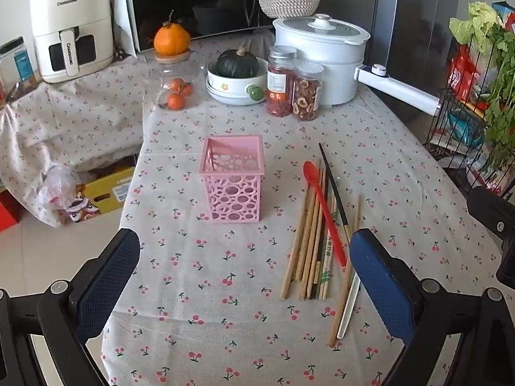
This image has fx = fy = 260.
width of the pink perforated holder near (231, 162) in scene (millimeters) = 69
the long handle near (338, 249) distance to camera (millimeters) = 317
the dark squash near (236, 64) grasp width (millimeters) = 101
